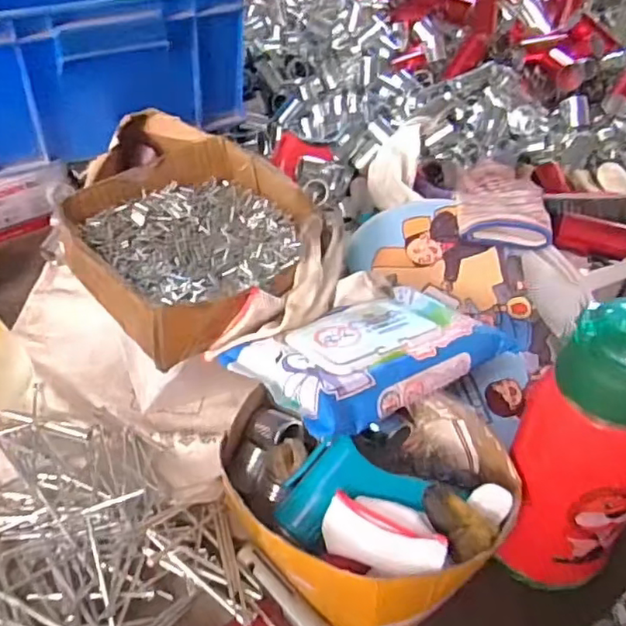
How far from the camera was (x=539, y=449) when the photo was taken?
0.353 m

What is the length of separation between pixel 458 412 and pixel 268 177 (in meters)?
0.254

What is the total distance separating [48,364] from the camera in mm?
537

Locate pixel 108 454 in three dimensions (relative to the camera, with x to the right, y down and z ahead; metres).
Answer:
(-0.163, 0.115, 0.458)

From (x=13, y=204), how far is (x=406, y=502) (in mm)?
548

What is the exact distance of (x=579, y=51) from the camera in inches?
30.93

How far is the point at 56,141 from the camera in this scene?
1.990 feet

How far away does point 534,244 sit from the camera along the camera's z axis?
0.508 m

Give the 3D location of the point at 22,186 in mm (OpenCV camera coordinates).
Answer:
(-324, -136, 666)

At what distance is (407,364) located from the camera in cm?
37.8

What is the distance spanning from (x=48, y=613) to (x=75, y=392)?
0.199 m

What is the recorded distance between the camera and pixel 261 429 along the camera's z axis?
0.398m

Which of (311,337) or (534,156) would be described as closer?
(311,337)

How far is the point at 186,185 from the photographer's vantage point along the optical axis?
1.741 ft

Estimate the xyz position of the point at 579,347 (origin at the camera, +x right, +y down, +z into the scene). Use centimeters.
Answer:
(13.4, 2.0, 30.6)

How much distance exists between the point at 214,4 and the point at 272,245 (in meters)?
0.281

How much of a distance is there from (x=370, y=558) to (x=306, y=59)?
699 millimetres

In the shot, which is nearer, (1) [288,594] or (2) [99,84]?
(1) [288,594]

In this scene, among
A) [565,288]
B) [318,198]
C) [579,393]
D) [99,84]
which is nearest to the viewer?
[579,393]

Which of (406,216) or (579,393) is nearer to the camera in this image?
(579,393)

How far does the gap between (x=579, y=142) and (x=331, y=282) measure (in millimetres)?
408

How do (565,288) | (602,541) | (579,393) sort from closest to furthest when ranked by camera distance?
1. (579,393)
2. (602,541)
3. (565,288)

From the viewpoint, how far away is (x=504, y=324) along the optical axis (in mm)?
489
